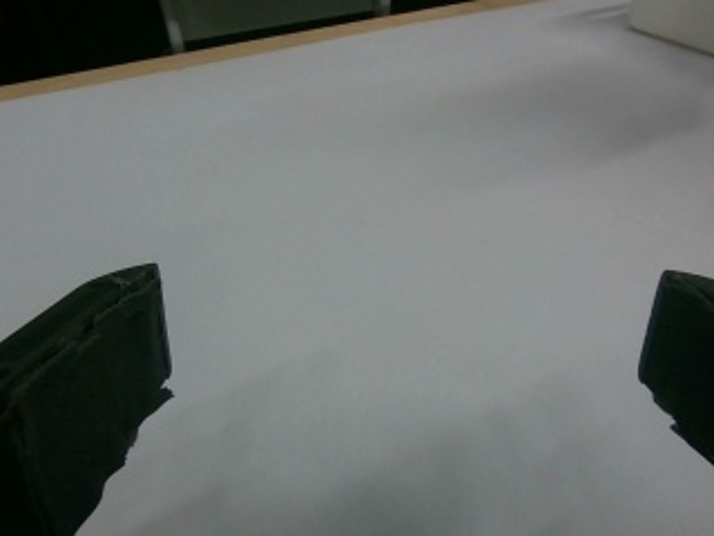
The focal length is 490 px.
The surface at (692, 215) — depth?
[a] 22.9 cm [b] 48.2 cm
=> [a]
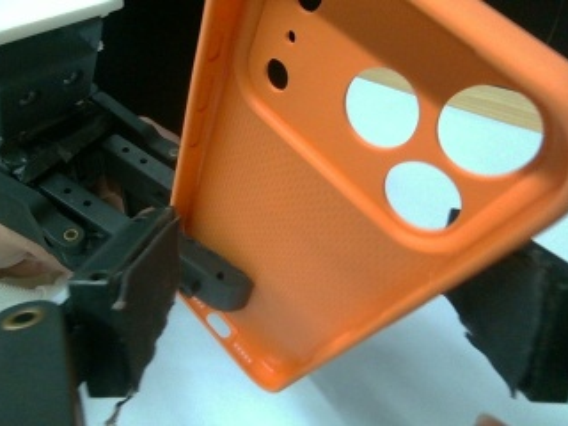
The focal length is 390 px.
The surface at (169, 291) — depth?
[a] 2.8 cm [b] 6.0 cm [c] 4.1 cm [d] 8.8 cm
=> [d]
